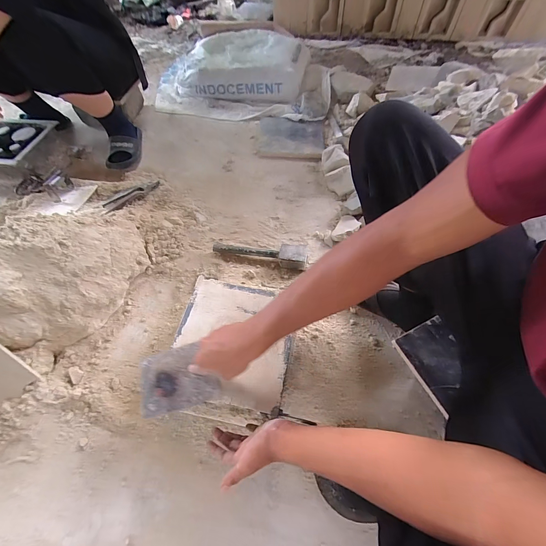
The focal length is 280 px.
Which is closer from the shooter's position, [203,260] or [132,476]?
[132,476]

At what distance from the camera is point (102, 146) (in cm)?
101.9

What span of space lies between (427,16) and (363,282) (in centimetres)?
196.6

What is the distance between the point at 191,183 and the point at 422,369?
2.750 ft

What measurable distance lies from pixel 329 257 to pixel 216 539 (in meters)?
0.53

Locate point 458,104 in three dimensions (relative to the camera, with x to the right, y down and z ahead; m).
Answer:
(0.634, -0.577, 0.947)

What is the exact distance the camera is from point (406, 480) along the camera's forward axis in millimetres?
278

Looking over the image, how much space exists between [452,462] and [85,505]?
0.62 m

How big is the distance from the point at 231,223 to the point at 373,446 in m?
0.68

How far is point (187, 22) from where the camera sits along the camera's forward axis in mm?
1539

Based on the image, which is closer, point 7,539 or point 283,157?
point 7,539

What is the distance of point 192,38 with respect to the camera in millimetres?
1539

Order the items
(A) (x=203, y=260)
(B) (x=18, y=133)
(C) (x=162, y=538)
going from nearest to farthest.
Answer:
(C) (x=162, y=538) → (A) (x=203, y=260) → (B) (x=18, y=133)

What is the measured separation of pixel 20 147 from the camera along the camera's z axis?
864mm

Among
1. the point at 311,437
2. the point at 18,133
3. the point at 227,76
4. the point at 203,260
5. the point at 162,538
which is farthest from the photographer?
the point at 227,76

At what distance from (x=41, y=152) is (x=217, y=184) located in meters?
0.57

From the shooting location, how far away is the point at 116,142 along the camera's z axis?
0.95 metres

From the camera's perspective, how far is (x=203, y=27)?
119.0cm

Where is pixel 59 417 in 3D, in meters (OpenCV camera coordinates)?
(-0.447, 0.303, 0.581)

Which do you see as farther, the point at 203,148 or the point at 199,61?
the point at 199,61

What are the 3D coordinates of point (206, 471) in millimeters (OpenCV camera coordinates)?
(-127, 381, 533)

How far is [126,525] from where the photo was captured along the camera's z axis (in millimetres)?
493

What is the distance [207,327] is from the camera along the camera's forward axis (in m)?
0.55
